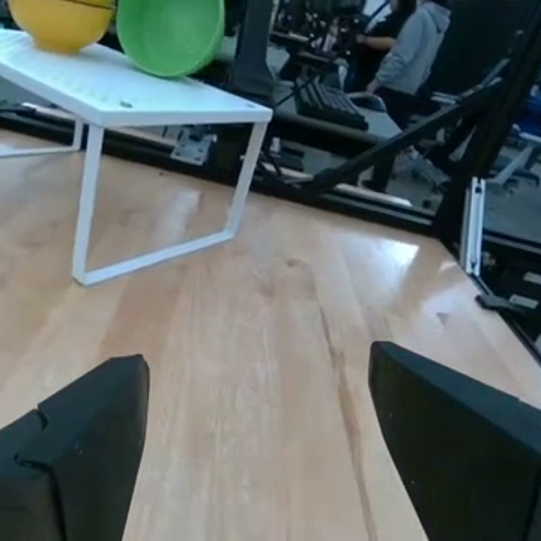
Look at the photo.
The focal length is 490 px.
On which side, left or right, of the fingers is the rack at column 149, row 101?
Left.
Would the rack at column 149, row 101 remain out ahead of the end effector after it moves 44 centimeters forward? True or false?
False.
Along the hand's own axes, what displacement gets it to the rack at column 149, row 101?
6.3 centimeters to the left / 5.4 centimeters up / 34.2 centimeters forward.
